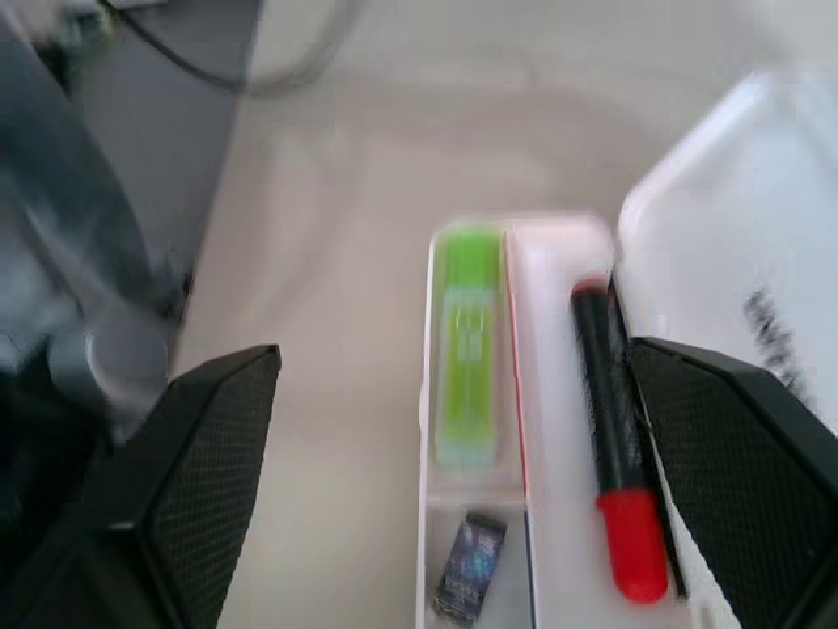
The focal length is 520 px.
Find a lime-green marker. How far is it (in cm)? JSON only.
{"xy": [466, 429], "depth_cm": 20.1}
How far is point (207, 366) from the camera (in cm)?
8.4
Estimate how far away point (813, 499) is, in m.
0.058
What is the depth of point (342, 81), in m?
0.350
